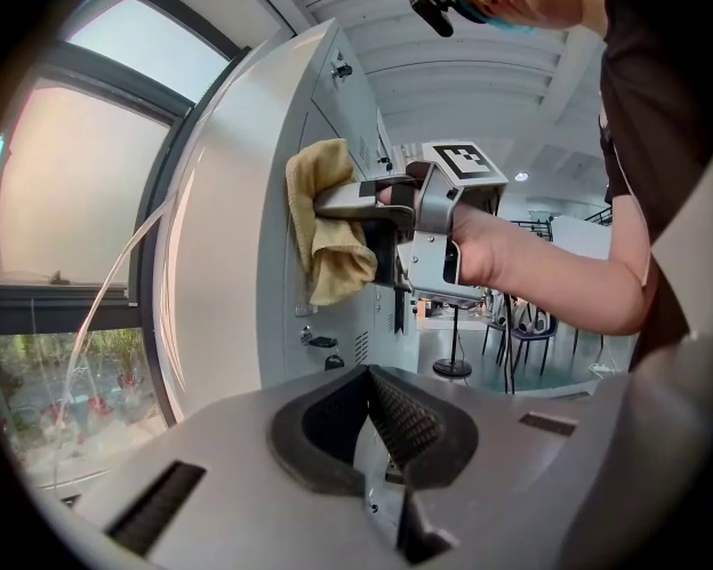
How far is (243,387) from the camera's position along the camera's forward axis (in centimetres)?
13.0

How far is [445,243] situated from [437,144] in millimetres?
104

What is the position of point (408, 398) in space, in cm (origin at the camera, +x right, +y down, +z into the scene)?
(2.3, 5.2, 6.9)

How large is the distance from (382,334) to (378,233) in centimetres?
37.4

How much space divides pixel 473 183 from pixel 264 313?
0.672ft

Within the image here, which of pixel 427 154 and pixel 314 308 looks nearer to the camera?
pixel 427 154

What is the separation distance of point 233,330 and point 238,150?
0.202 metres

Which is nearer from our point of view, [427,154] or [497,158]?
[427,154]

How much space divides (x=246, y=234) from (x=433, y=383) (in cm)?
17.4

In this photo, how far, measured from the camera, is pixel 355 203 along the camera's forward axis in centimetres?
15.0

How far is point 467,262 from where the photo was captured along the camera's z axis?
0.431 ft

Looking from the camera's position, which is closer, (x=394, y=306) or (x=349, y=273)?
(x=349, y=273)

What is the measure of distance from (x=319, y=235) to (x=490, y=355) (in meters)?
2.502

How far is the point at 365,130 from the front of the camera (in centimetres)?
35.5

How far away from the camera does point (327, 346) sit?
172 mm

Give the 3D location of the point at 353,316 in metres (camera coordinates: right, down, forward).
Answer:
(-0.005, 0.058, 0.308)

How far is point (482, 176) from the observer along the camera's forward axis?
11.4cm

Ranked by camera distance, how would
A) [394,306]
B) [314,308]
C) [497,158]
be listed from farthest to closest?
[497,158]
[394,306]
[314,308]

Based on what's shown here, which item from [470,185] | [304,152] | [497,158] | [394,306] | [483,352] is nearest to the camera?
[470,185]

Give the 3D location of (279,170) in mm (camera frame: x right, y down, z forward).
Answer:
(-74, -109, 139)

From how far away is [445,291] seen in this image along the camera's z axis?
0.408 feet

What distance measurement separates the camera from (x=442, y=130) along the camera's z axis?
1.203 metres

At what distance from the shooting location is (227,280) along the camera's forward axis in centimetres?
13.7
